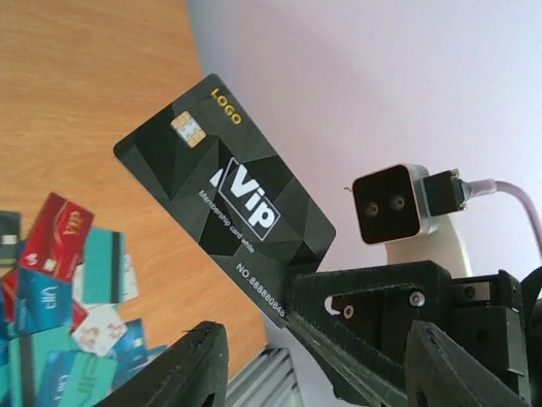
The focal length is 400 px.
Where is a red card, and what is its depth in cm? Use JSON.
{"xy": [53, 250], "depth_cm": 40.9}
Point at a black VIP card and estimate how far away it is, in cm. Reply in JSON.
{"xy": [201, 157], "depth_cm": 13.8}
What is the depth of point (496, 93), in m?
0.58
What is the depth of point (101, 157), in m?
0.49
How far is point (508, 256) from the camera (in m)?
0.60
